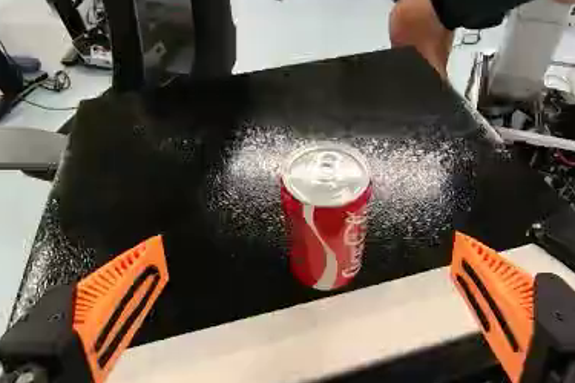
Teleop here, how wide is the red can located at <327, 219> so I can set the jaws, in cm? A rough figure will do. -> Approximately 5 cm.
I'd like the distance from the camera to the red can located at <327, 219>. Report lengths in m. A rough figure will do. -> Approximately 0.21 m.
